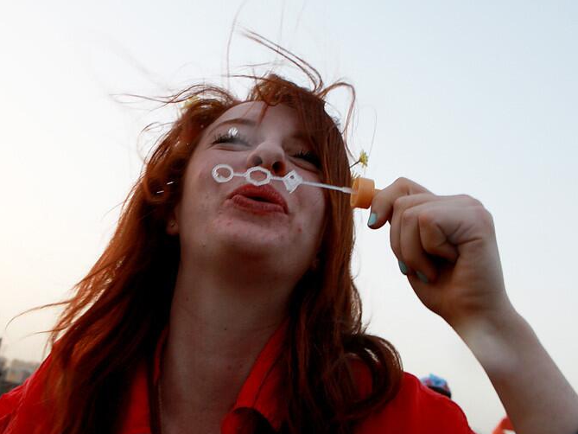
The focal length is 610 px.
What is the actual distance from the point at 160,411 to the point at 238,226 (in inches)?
27.1

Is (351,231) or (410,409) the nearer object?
(410,409)

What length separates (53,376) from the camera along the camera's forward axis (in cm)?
212

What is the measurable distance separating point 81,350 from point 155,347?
257 mm

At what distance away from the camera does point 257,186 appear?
74.8 inches

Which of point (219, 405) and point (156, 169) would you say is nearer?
point (219, 405)

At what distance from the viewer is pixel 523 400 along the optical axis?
1.30 m

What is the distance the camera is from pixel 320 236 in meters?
2.09

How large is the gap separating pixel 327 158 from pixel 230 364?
0.78 m

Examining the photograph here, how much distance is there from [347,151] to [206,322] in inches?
32.7

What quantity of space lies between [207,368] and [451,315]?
0.94m

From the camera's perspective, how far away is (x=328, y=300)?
207cm

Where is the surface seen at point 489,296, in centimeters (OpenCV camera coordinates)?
(43, 17, 133)

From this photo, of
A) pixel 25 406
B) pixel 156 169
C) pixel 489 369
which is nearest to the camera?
pixel 489 369

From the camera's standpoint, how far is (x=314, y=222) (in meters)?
2.03

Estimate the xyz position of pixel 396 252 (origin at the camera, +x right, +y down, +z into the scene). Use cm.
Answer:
(24, 8, 140)

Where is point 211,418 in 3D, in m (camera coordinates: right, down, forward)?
(-0.25, 0.64, 1.96)

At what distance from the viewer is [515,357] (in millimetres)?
1316

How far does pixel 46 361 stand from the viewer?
7.35ft

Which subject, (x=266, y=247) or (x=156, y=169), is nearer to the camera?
(x=266, y=247)

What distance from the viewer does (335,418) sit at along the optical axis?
1.70m

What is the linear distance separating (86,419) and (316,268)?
2.94ft

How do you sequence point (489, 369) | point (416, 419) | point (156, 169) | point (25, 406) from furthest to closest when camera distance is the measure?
1. point (156, 169)
2. point (25, 406)
3. point (416, 419)
4. point (489, 369)
